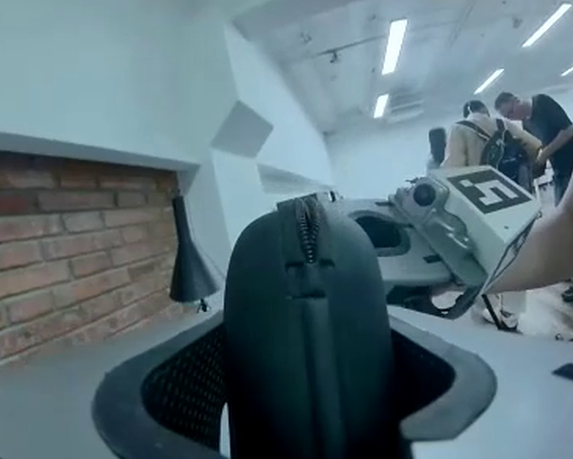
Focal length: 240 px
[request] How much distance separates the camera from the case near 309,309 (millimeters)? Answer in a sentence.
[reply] From where the picture was taken, the case near 309,309 is about 80mm away.
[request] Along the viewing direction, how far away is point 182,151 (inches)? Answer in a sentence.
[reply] Point 182,151 has a depth from the camera of 32.3in.
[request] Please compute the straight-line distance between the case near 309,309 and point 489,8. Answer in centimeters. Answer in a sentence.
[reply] From the case near 309,309 to point 489,8 it is 434.5cm.
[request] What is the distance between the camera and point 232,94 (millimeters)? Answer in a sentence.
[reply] In this image, the depth of point 232,94 is roughly 839mm.
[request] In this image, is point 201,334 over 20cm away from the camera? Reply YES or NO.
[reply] NO
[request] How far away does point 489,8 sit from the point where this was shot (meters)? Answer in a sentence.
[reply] Point 489,8 appears at a camera distance of 1.705m.
